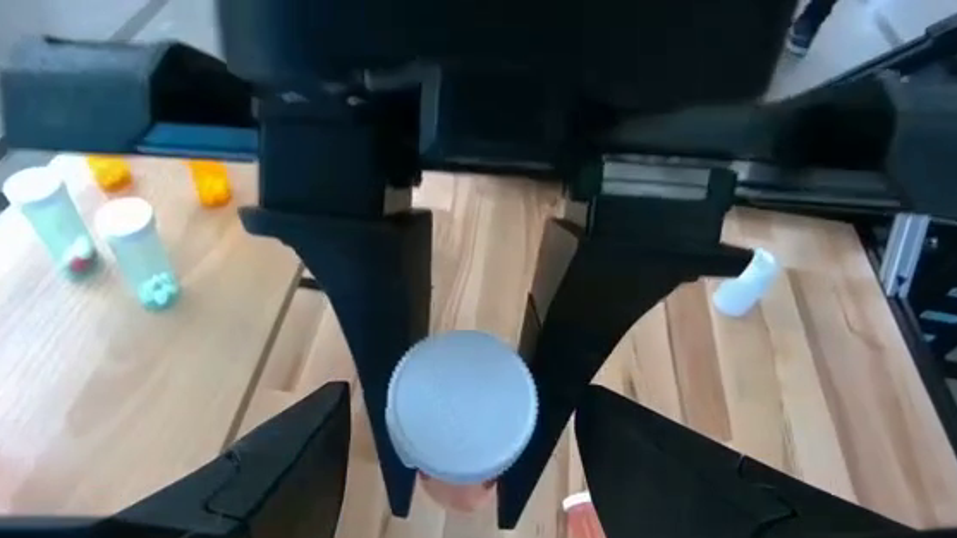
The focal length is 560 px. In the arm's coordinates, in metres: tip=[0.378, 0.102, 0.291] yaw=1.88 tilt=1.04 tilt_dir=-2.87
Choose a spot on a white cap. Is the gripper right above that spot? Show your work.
White cap: pixel (463, 392)
Going straight down, the gripper lands at: (474, 410)
Error right in the image ≈ -0.004 m
Error up in the image ≈ -0.007 m (as if seen from straight overhead; perspective puts the point's pixel above the landing spot)
Image right, in the arm's axes = (cos(yaw), sin(yaw)) = (cos(1.88), sin(1.88)) = (-0.304, 0.953)
Image up, in the arm's axes = (-sin(yaw), cos(yaw)) = (-0.953, -0.304)
Move = error right * image right + error up * image up = -0.004 * (-0.304, 0.953) + (-0.007) * (-0.953, -0.304) = (0.008, -0.002) m
Goal = tip + move = (0.378, 0.102) + (0.008, -0.002) = (0.386, 0.100) m
Length of the move = sqrt(0.008^2 + (-0.002)^2) = 0.008 m
Lined up (within 0.02 m)? 0.008 < 0.02, so yes
